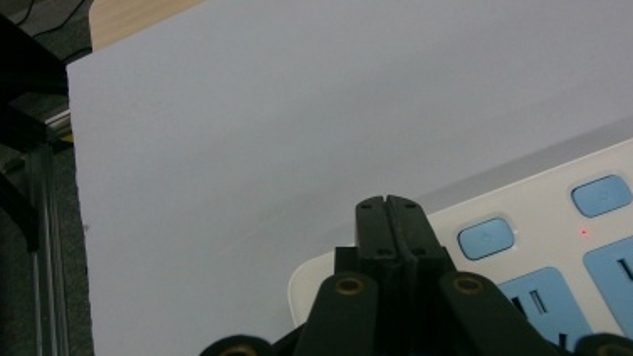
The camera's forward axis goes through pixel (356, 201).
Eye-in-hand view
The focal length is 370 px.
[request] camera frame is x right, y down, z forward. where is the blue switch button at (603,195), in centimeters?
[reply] (8.5, -0.2, 12.4)
